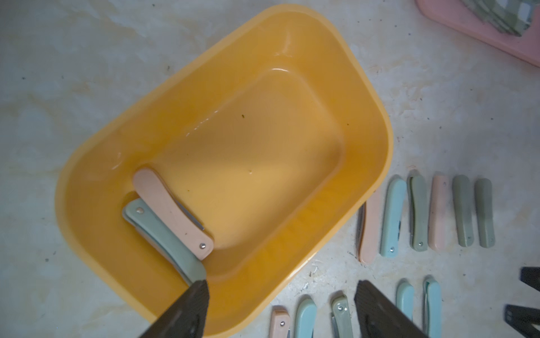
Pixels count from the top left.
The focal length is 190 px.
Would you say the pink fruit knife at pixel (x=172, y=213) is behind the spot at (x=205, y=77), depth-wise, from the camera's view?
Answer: Yes.
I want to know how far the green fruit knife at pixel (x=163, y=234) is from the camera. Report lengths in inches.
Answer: About 6.9 inches.
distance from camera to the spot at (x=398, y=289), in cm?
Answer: Looks like 25.7 centimetres.
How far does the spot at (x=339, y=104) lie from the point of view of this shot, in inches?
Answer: It's 7.6 inches away.
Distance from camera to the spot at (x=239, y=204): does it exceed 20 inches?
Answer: No.
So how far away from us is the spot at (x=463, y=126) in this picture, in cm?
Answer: Depth: 28.4 centimetres.
